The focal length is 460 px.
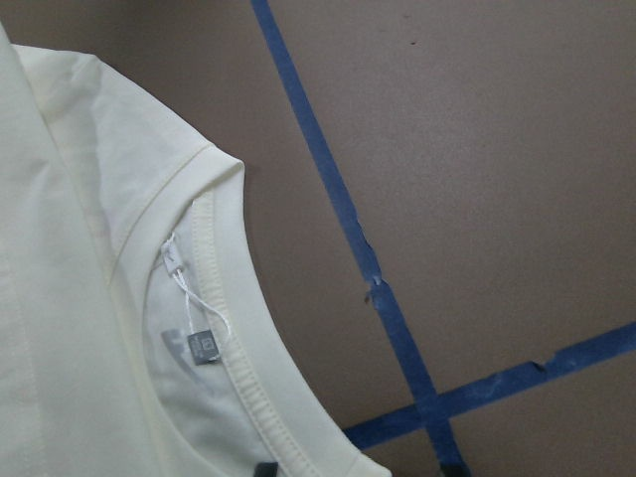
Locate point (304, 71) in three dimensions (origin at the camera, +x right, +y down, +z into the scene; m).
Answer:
(-0.009, -0.097, 0.270)

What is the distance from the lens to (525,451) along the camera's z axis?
179mm

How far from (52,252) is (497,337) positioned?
22.3cm

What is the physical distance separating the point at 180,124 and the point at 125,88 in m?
0.05

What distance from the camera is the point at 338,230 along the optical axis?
0.750 feet

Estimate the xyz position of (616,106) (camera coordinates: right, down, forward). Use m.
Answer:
(0.151, -0.066, 0.232)

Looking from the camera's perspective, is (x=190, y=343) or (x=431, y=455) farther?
(x=190, y=343)

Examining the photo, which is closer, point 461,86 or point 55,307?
point 55,307

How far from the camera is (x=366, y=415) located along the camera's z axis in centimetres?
19.4

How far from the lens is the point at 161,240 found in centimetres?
23.9

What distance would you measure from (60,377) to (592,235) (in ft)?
0.83

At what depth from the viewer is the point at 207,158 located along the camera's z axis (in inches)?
9.93

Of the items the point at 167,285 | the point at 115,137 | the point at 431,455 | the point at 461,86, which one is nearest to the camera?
the point at 431,455

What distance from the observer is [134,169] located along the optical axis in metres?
0.26

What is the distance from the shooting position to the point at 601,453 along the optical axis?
0.17 metres

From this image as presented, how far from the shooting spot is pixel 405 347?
0.20 meters

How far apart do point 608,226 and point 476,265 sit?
0.204 ft

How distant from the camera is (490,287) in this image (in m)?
0.20

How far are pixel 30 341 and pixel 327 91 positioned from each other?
0.20 m

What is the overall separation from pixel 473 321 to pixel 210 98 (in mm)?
191

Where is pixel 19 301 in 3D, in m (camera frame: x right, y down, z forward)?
(-0.152, 0.033, 0.233)

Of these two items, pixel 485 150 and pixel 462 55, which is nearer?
pixel 485 150

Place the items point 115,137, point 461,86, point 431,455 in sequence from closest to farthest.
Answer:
point 431,455
point 461,86
point 115,137
